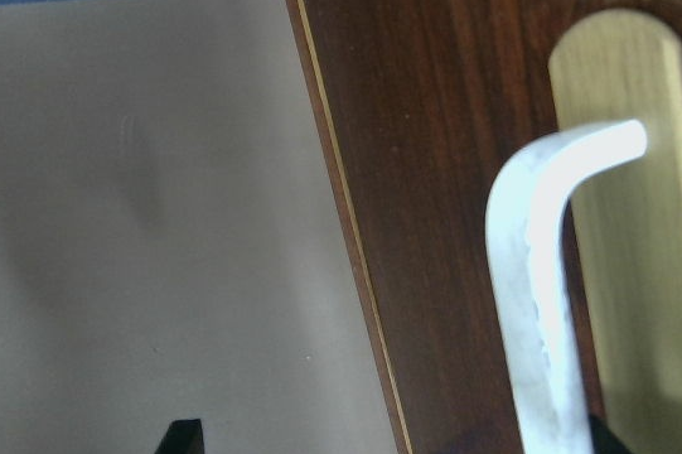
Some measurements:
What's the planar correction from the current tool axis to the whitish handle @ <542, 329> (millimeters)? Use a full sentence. To point right at the whitish handle @ <542, 329>, I need to shift 27 millimeters right and 42 millimeters up.
